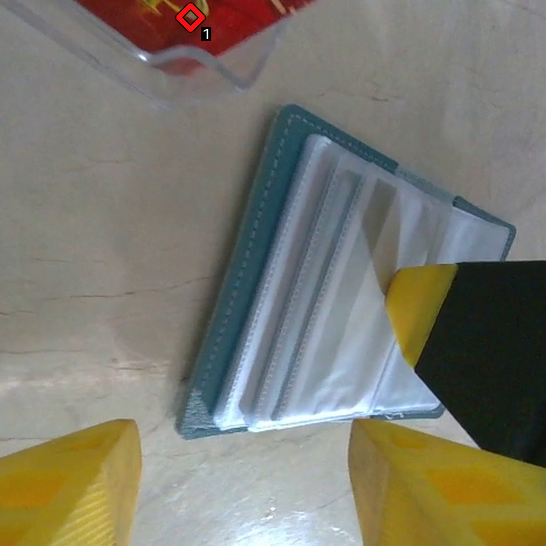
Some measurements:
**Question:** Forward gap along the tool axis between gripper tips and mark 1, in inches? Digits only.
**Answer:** 1.2

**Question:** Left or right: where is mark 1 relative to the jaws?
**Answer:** left

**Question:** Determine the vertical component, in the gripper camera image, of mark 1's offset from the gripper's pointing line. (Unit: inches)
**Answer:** up 3.1

